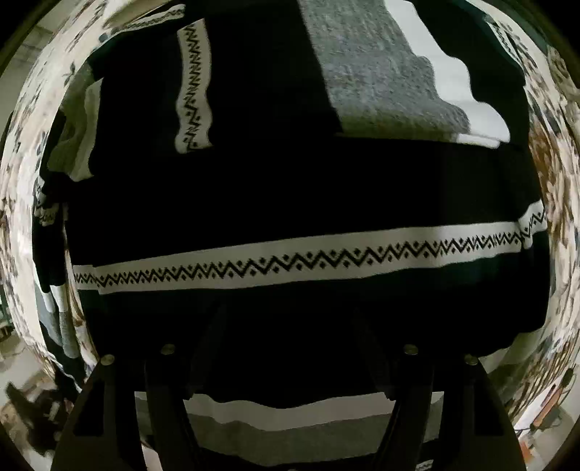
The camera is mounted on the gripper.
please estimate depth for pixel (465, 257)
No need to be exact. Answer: Around 95 millimetres.
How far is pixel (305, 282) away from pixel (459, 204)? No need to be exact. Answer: Somewhere around 91 millimetres.
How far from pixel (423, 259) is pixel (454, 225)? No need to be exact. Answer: Around 25 millimetres.
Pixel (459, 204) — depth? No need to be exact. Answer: Estimated at 91 millimetres.
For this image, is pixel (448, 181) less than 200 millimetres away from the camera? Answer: yes
